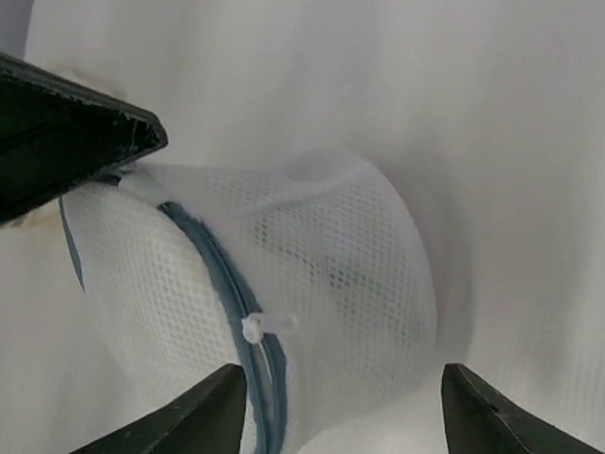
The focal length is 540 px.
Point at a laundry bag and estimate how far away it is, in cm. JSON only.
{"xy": [287, 272], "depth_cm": 22.6}
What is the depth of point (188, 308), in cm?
21.0
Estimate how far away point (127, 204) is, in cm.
21.4
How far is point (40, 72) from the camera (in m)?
0.207
